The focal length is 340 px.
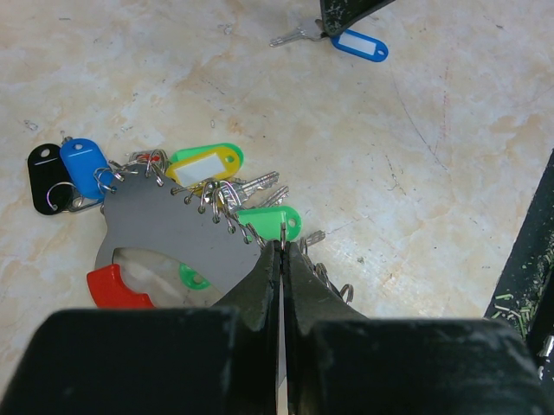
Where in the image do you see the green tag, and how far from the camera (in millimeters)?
(270, 220), 208 millimeters

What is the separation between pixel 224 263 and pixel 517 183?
22.4 cm

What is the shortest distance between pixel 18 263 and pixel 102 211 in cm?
5.3

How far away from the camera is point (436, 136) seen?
256 mm

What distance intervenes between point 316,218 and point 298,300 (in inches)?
5.50

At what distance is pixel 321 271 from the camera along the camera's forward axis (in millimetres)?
202

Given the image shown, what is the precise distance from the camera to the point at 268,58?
0.260 meters

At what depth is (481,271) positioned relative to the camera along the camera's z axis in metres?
0.225

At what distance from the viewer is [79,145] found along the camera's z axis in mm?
212

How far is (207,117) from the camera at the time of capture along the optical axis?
0.236m

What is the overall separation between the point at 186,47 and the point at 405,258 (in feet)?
0.720

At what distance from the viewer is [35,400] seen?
0.097 ft

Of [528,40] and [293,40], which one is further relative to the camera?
[528,40]

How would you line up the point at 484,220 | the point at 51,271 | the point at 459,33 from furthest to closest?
the point at 459,33
the point at 484,220
the point at 51,271

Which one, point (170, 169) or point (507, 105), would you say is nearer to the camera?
point (170, 169)

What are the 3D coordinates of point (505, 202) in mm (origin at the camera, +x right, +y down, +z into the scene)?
(164, -4, 245)

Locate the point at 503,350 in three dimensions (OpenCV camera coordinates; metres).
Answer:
(0.021, 0.014, 0.032)

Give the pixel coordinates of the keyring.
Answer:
(174, 228)

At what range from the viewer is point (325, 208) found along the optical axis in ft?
0.739
